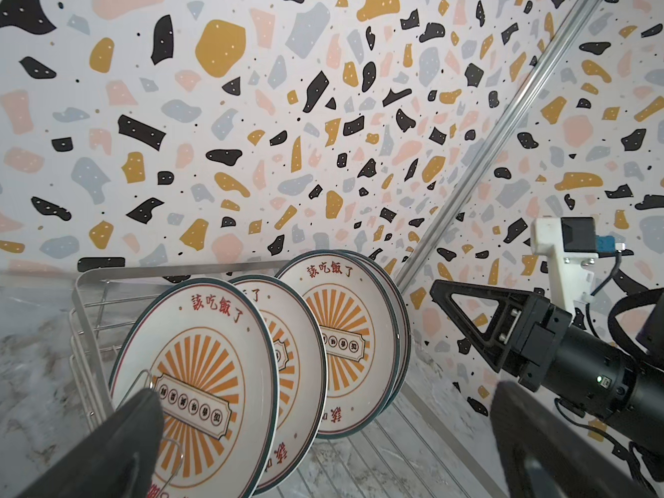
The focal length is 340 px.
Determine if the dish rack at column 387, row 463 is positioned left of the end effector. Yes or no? no
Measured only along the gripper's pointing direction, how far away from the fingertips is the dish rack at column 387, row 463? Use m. 0.20
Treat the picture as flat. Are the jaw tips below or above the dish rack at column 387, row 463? above
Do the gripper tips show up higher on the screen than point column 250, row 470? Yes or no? yes
